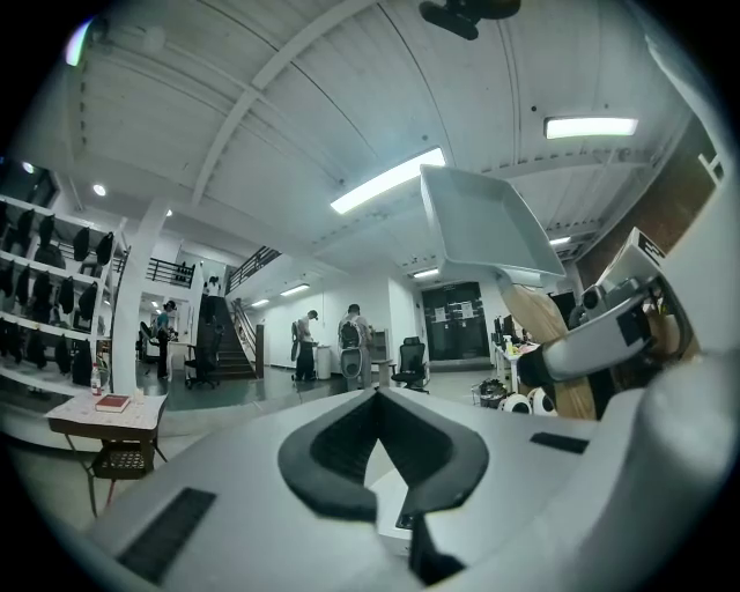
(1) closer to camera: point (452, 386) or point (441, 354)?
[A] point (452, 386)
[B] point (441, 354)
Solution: [A]
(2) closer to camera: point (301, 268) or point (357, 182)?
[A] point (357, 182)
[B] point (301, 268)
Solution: [A]
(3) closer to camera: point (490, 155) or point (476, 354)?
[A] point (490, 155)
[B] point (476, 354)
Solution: [A]
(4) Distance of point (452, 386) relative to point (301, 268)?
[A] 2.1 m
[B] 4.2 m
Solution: [B]
